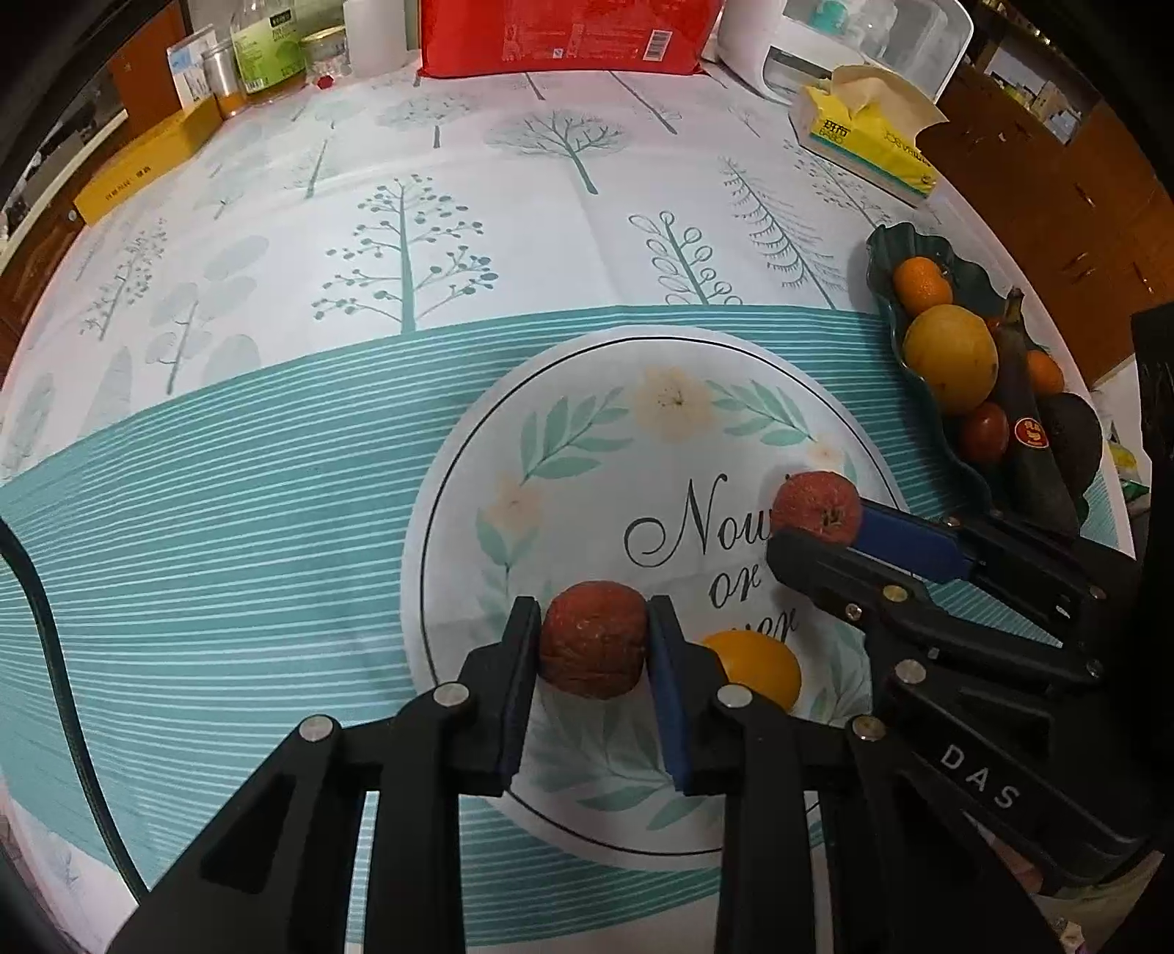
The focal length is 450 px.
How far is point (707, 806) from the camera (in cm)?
11.9
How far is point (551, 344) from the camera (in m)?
0.165
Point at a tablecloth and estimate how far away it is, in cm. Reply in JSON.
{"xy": [293, 456], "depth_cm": 13.9}
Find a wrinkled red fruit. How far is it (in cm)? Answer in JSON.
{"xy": [593, 638], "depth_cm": 10.2}
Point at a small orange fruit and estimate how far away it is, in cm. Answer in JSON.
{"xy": [759, 664], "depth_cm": 11.0}
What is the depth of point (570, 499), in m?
0.147
